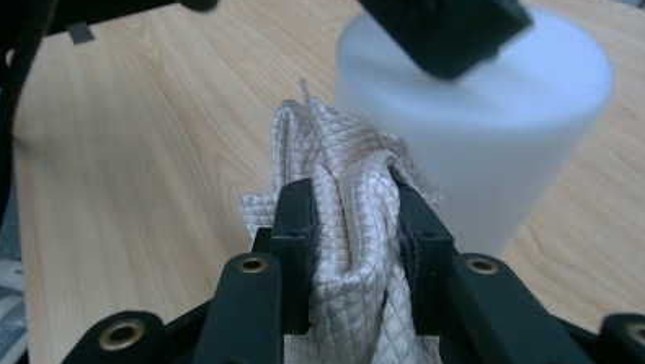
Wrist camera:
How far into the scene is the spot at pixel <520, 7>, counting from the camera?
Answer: 3.2 in
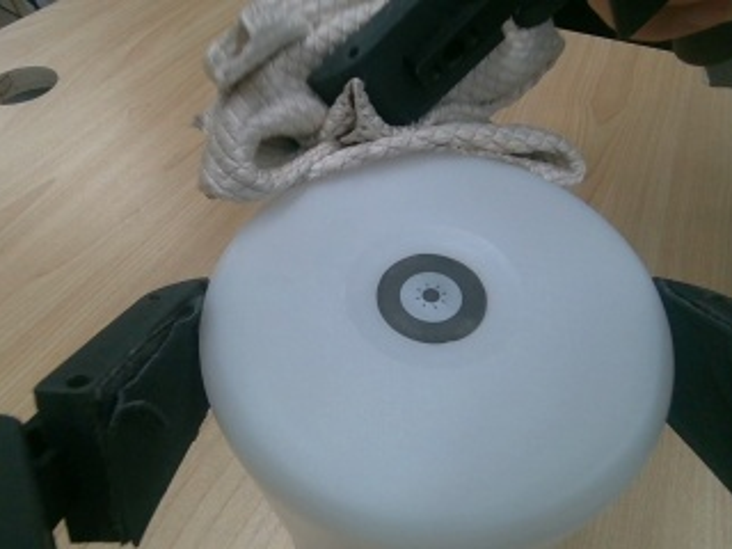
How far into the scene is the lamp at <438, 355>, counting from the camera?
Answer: 2.8 in
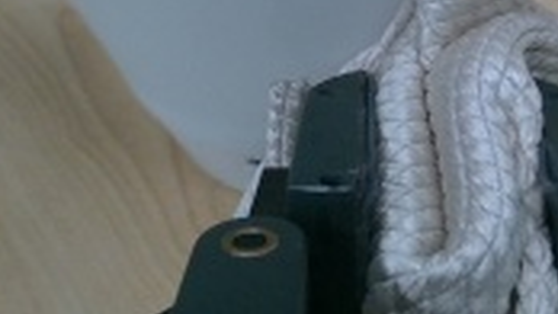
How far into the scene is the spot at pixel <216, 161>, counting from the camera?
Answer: 6.0 in
